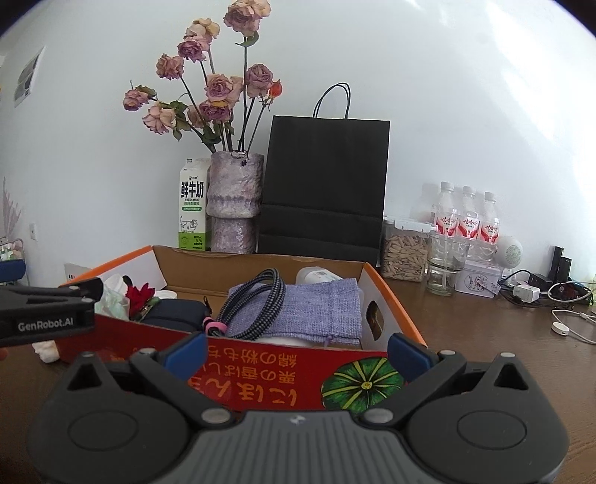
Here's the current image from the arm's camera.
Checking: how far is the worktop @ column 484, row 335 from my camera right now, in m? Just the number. 0.329
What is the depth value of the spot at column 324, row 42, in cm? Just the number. 53.5
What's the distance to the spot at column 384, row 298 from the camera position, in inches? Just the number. 10.9
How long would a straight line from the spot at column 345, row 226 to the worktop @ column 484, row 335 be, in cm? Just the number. 33.7
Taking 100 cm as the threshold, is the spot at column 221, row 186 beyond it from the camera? no
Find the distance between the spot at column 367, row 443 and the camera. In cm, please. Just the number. 4.6
